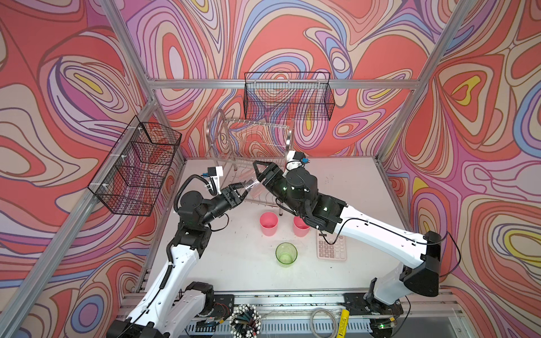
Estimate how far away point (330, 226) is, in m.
0.49
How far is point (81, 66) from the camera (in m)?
0.61
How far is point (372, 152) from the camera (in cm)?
128.8
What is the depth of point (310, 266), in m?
0.84
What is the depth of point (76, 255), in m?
0.58
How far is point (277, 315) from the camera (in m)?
0.73
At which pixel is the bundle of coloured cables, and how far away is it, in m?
(245, 317), 0.602 m
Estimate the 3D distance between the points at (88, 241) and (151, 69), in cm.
70.4
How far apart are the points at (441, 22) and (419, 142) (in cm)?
45.5
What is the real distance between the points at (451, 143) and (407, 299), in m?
0.59
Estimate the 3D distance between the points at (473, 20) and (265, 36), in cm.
72.5
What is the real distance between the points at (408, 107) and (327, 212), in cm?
86.0
